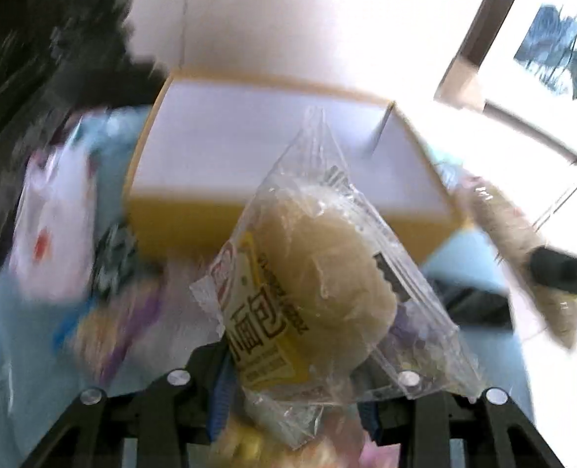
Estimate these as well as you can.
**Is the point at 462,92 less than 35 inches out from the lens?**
Yes.

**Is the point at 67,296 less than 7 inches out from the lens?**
No.

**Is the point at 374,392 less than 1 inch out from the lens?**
No.

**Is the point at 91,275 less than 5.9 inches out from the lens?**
No.

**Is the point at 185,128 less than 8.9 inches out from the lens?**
No.

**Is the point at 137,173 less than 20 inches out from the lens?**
Yes.

